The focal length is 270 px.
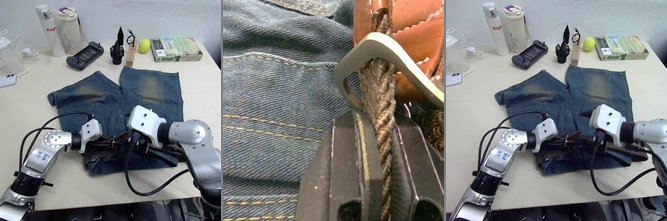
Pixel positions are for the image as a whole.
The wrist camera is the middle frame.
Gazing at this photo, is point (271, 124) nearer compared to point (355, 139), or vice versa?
point (355, 139)

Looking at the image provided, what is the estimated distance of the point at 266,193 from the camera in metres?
0.104

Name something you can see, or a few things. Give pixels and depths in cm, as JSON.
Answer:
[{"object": "buckle", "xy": [406, 71], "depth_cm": 6.7}]

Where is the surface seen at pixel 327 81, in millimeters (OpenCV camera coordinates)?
(-2, -14, 128)

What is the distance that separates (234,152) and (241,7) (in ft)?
0.362

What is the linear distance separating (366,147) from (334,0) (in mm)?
148

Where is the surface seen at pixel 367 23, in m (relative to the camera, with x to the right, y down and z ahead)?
(0.010, -0.024, 0.076)

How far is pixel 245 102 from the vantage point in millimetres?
126

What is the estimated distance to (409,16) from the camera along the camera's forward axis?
97mm

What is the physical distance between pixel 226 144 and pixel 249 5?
11.2 centimetres

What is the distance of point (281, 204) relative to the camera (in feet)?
0.332

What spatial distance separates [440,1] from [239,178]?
0.329 ft

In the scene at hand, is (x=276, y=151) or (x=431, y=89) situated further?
(x=276, y=151)

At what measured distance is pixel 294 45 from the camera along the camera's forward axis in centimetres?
14.5

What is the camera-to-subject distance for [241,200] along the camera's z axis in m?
0.102

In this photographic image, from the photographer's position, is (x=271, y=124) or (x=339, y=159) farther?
(x=271, y=124)

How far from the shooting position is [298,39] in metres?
0.143

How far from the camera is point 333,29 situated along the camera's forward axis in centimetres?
14.2
